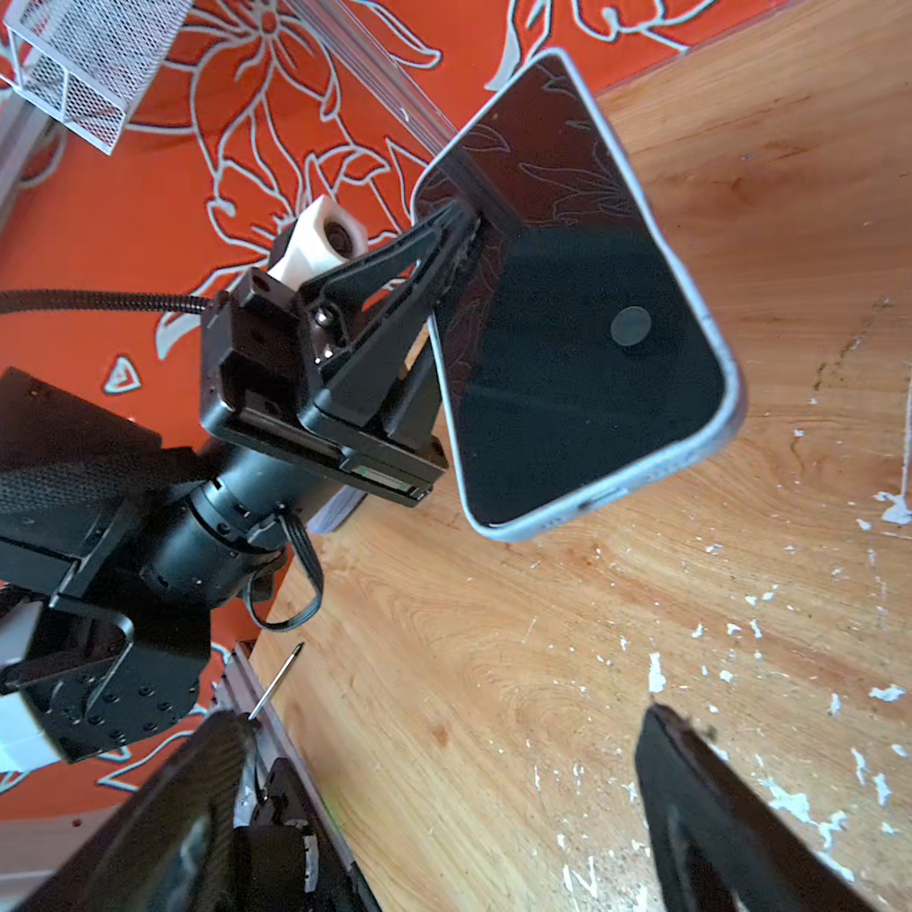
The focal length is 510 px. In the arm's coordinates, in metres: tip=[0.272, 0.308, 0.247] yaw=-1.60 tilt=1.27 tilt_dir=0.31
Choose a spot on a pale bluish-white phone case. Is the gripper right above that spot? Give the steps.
Pale bluish-white phone case: at (733, 411)
Spot straight below the gripper: (828, 797)
Offset right in the image ≈ 0.062 m (measured parallel to the ground, though from here the point appears left of the landing spot)
Offset up in the image ≈ 0.049 m
Image right, in the arm's axes = (cos(yaw), sin(yaw)) = (cos(-1.60), sin(-1.60)) = (-0.029, -1.000)
Image up, in the arm's axes = (-sin(yaw), cos(yaw)) = (1.000, -0.029)
Move = offset right · image right + offset up · image up = 0.062 · (-0.029, -1.000) + 0.049 · (1.000, -0.029) = (0.047, -0.063) m
Target = tip + move = (0.272, 0.308) + (0.047, -0.063) = (0.319, 0.245) m
Distance to move = √(0.047² + (-0.063)²) = 0.079 m
Lined up (within 0.02 m)? 0.079 ≥ 0.02, so no
